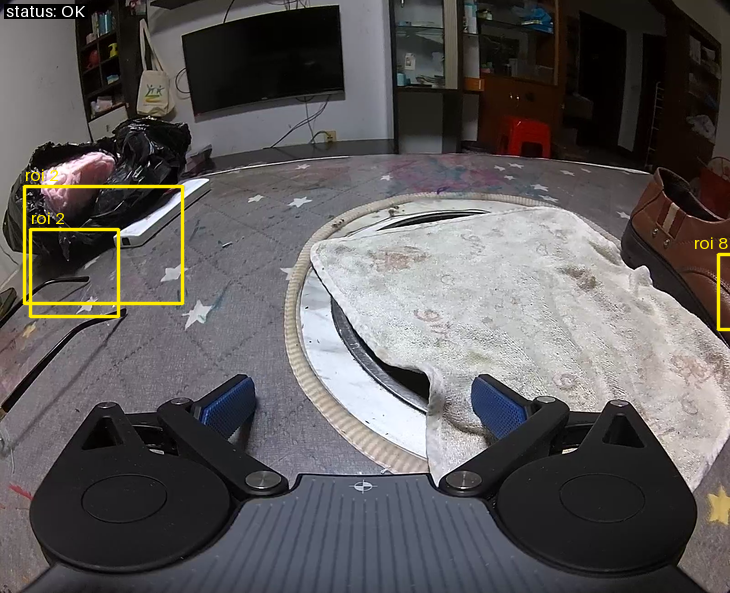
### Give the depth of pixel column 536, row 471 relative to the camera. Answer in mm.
Its depth is about 58mm.

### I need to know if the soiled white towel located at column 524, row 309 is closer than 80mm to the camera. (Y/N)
N

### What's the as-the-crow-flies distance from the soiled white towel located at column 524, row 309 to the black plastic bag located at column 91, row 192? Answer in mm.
Straight line: 441mm.

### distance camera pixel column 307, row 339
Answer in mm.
I'd estimate 186mm.

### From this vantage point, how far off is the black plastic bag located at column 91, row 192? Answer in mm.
284mm or so.

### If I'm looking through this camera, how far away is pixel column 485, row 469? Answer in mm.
63mm or so.

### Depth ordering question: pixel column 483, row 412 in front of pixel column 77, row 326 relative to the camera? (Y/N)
Y

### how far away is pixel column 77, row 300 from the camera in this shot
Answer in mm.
Somewhere near 220mm.

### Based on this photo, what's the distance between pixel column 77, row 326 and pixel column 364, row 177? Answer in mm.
Roughly 335mm.

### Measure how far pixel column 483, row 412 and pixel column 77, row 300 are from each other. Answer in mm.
~314mm

